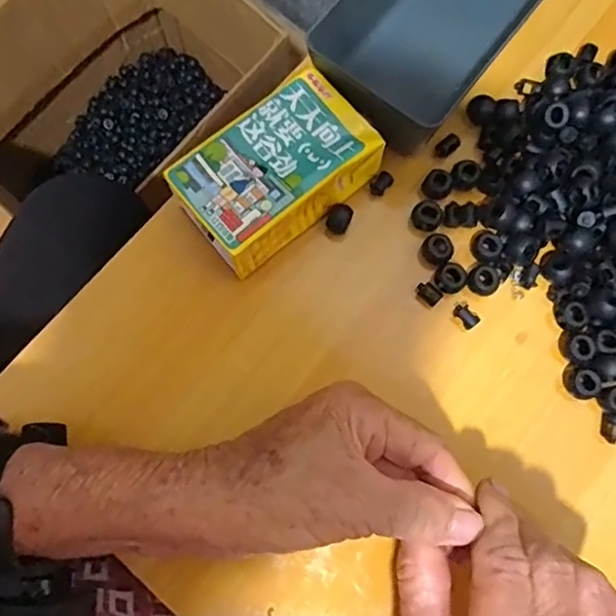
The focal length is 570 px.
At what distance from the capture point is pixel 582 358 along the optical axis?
1.037 feet

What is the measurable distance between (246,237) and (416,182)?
119 millimetres

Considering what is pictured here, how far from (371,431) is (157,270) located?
0.535ft

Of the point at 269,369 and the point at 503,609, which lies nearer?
the point at 503,609

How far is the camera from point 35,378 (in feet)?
1.049

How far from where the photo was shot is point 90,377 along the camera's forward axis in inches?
12.70

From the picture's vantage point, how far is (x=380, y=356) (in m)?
0.326

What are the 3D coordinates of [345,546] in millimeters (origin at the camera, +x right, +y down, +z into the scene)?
(20, 126, 304)

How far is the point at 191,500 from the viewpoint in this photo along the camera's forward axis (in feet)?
0.735

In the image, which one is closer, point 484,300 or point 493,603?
point 493,603

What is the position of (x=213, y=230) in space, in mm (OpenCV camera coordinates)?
(-50, -41, 299)

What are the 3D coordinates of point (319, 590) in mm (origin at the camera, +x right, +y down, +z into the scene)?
(6, 148, 300)

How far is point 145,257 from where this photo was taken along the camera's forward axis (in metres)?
0.334

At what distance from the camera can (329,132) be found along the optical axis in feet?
1.037

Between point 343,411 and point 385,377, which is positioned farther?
point 385,377

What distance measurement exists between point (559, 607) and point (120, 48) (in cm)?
90.4

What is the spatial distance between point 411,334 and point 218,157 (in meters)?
0.147

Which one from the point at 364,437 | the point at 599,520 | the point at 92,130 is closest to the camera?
the point at 364,437

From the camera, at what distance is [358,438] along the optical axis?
0.798 ft

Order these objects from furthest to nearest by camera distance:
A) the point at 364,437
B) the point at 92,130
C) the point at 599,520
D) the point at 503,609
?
1. the point at 92,130
2. the point at 599,520
3. the point at 364,437
4. the point at 503,609

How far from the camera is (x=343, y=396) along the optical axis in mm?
250

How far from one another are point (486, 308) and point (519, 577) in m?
0.154

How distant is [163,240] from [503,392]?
0.706 ft
